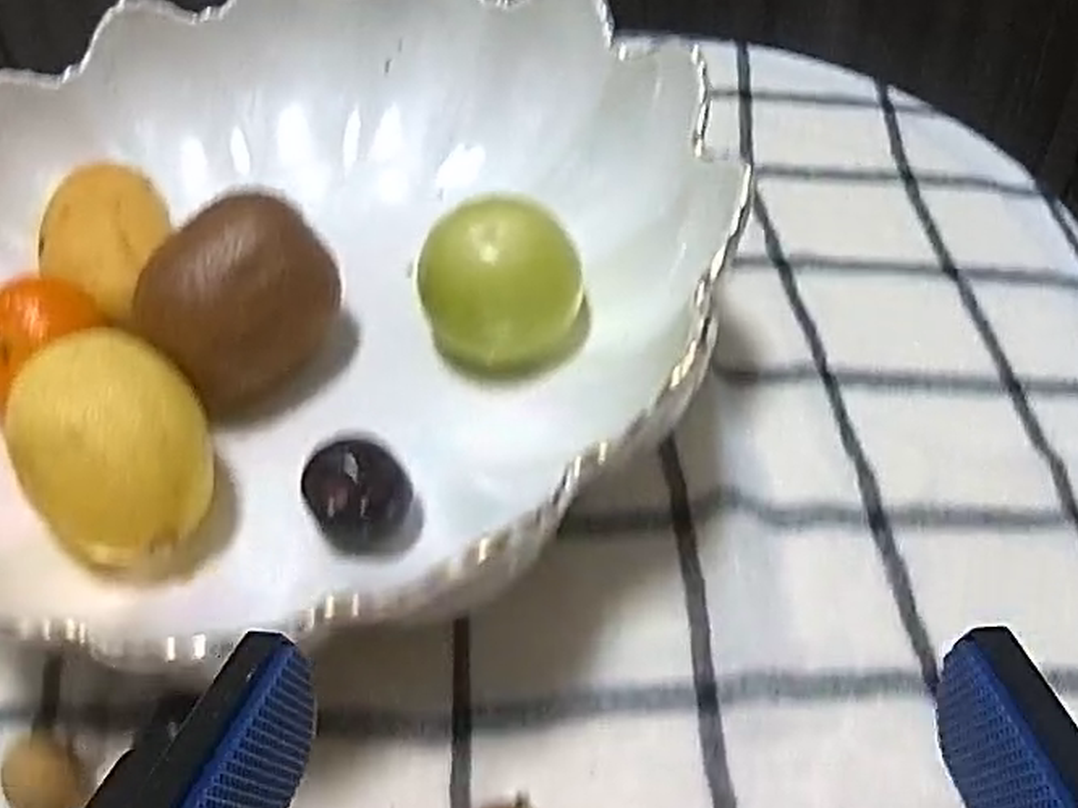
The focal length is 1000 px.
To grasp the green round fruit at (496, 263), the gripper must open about 47 millimeters.
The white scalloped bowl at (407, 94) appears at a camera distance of 367 millimeters.
